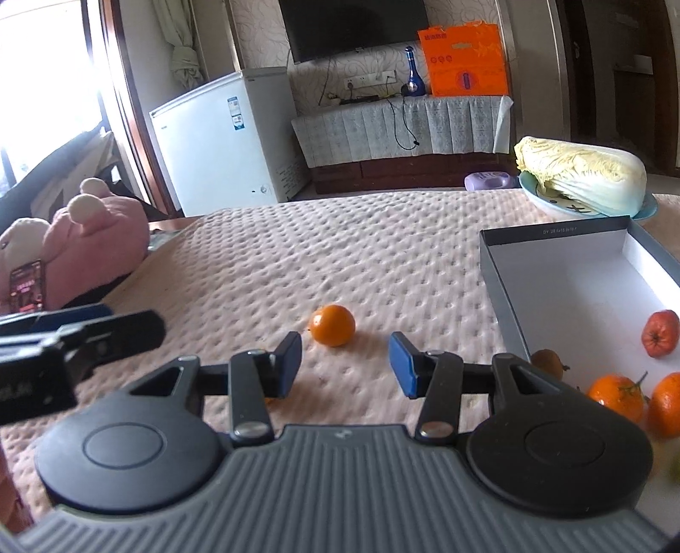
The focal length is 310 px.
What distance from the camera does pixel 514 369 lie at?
0.08 m

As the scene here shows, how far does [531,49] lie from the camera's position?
4.399ft

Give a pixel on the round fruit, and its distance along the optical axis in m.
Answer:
(332, 325), 0.229 m

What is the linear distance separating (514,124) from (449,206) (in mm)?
1717

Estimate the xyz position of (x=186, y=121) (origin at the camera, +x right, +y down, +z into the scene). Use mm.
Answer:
(-986, -872, 1644)

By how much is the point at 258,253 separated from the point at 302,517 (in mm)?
388

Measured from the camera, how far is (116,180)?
107.0 centimetres

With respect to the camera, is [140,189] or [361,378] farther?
[140,189]

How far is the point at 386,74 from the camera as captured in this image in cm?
177.7

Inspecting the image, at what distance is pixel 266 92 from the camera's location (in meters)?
1.64

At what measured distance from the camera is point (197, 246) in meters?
0.47

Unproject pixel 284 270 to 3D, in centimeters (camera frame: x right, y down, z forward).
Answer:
(-6.8, 1.0, 35.2)

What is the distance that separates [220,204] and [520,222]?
1937mm

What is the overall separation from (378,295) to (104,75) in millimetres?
2500

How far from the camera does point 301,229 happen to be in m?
0.43

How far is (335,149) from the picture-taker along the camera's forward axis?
1.77 meters

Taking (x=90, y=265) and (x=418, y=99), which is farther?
(x=418, y=99)
